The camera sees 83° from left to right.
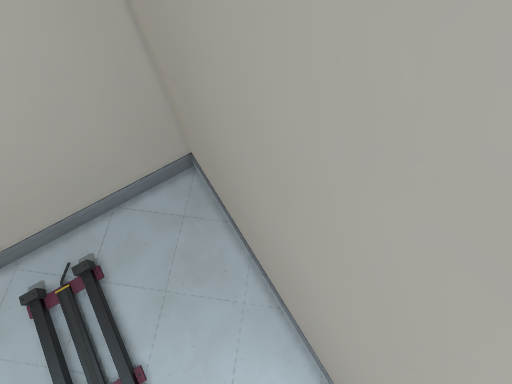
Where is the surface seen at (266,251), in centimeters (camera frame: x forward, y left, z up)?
(80.4, -2.9, -16.5)

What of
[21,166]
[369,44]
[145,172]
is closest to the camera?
[369,44]

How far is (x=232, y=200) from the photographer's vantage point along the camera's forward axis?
0.898m

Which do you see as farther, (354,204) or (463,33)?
(354,204)

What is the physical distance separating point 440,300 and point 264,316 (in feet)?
3.637

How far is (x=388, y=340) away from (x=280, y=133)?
0.241 meters

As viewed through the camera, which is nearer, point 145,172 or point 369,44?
point 369,44

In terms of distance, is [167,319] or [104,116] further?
[167,319]

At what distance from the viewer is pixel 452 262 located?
0.153 meters

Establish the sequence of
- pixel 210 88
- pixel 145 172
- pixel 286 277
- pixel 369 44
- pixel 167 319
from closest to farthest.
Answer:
pixel 369 44
pixel 210 88
pixel 286 277
pixel 167 319
pixel 145 172

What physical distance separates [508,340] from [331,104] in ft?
0.508

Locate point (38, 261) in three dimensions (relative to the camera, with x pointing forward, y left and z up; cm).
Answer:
(127.9, 96.0, -30.7)

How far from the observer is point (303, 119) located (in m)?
0.218

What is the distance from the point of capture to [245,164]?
1.556 feet

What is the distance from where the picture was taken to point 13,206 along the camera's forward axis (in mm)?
1031

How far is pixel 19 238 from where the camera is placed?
1193 millimetres

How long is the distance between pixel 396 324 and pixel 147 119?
3.318 ft

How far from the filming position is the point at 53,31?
0.661m

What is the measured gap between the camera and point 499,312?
0.142m

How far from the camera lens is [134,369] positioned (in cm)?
111.4

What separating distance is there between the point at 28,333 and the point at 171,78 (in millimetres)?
1201

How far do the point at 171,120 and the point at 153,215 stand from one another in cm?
48.0

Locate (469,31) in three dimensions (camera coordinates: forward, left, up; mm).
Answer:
(91, -67, 51)
